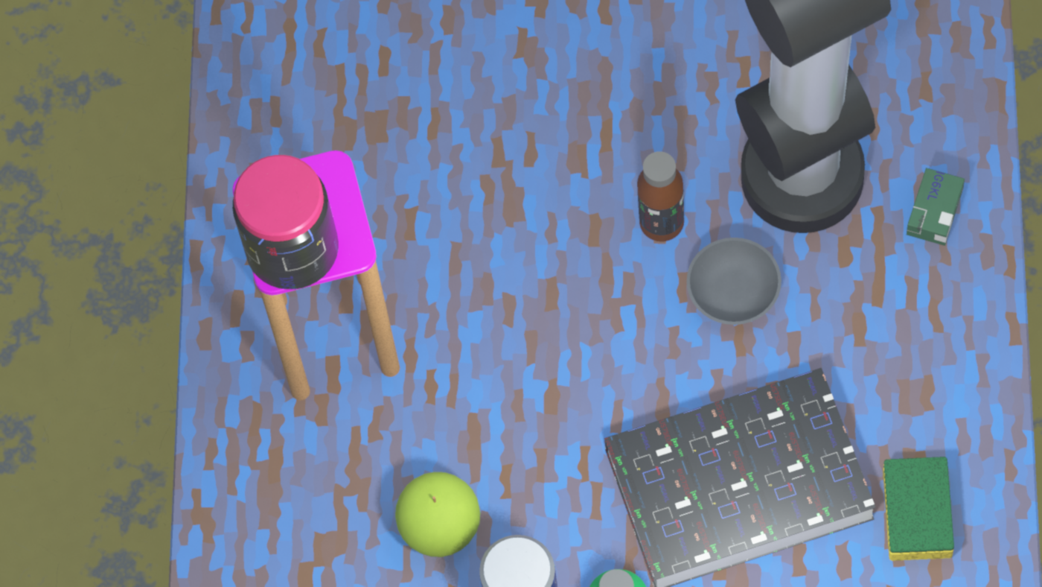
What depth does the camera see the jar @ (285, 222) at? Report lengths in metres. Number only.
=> 3.06
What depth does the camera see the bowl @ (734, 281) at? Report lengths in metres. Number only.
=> 3.43
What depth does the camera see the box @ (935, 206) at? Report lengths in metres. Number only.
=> 3.42
